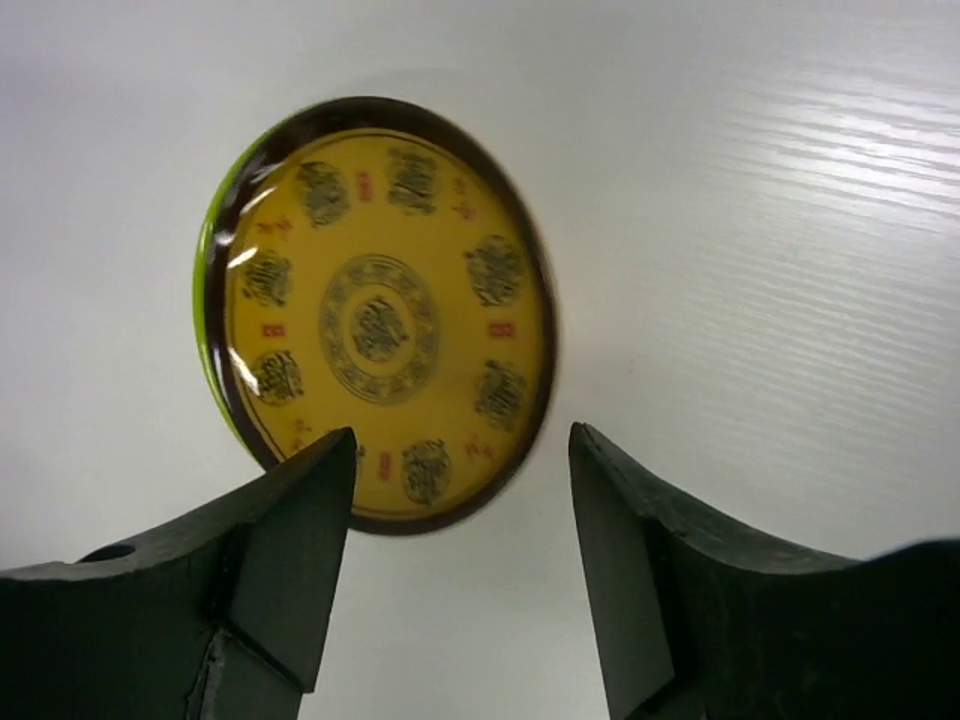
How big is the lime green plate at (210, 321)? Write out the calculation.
Real size ~ 15.0 cm
Opposite edges: (335, 99), (414, 533)
Apparent size = sqrt((414 - 335)**2 + (533 - 99)**2) = 441 px
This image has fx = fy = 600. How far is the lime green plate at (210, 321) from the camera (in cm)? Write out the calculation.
Depth = focal length * real size / apparent size = 600 * 15.0 / 441 = 20.4 cm
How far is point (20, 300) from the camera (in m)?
0.30
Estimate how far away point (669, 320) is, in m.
0.20
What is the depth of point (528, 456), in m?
0.22
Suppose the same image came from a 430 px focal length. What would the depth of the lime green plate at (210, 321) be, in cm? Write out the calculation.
Depth = focal length * real size / apparent size = 430 * 15.0 / 441 = 14.6 cm
